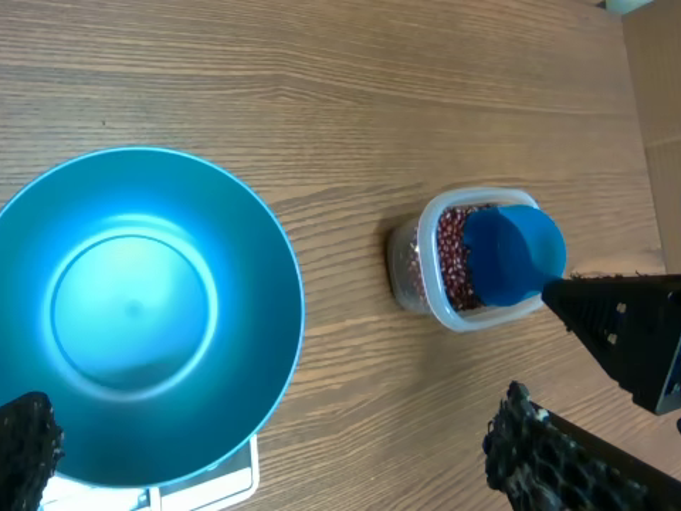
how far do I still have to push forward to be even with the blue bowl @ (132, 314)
0.175m

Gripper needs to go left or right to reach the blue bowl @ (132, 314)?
left

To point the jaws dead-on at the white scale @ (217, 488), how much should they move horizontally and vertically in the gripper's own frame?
left: 0.046m, down: 0.216m

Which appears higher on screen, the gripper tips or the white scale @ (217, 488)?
the gripper tips

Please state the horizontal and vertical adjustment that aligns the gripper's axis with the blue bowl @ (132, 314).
left: 0.096m, down: 0.090m

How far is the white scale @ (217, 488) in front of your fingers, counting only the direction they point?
0.146m

